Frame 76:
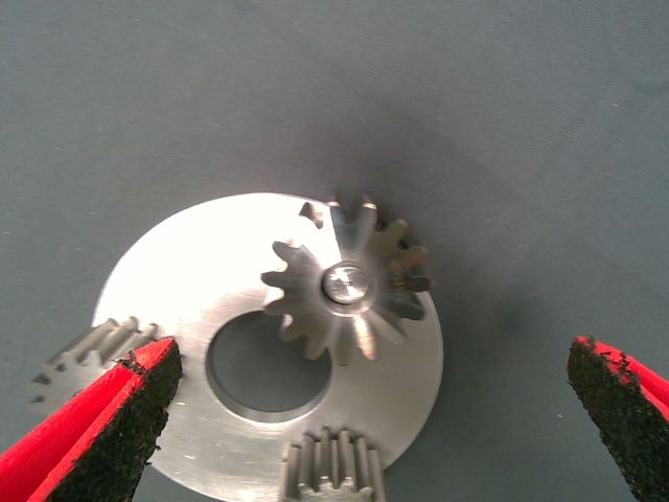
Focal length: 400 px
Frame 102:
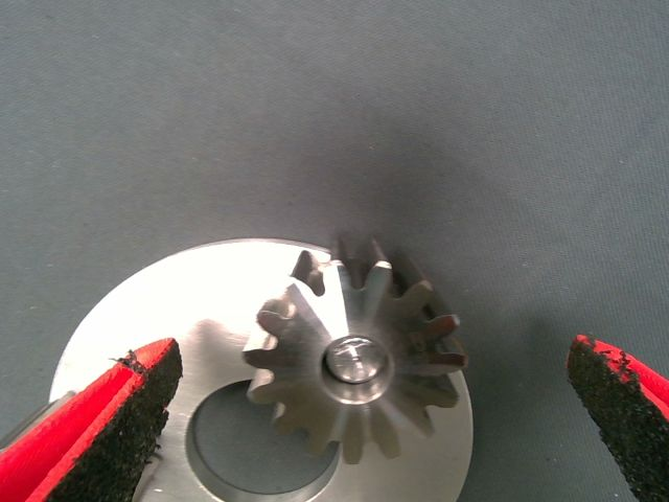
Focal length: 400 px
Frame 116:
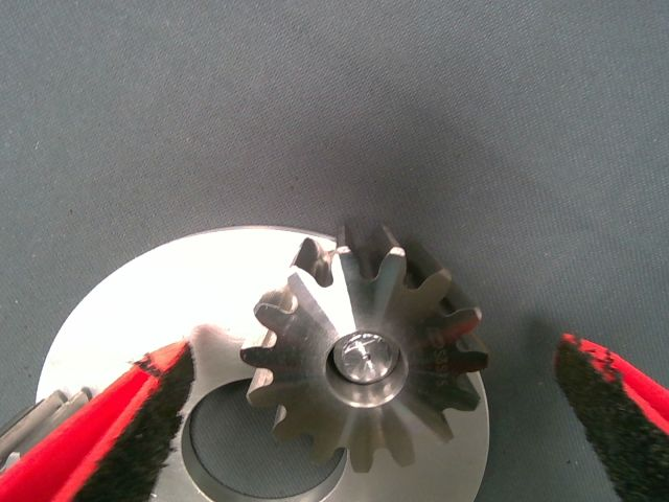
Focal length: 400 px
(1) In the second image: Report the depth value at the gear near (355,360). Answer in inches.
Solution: 3.5 inches
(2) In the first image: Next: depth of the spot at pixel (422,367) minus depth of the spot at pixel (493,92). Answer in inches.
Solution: 0.9 inches
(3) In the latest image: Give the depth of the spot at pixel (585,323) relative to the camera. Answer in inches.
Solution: 4.7 inches
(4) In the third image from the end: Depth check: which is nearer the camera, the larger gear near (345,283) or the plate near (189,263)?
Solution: the larger gear
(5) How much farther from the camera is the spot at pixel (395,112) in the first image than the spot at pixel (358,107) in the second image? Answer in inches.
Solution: 1.1 inches
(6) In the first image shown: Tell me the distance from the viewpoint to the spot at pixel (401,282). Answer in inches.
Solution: 4.4 inches
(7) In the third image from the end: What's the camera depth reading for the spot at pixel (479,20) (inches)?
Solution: 5.2 inches
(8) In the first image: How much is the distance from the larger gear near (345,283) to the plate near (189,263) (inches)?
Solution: 2.5 inches
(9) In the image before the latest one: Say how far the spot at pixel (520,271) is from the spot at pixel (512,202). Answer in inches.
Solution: 0.9 inches
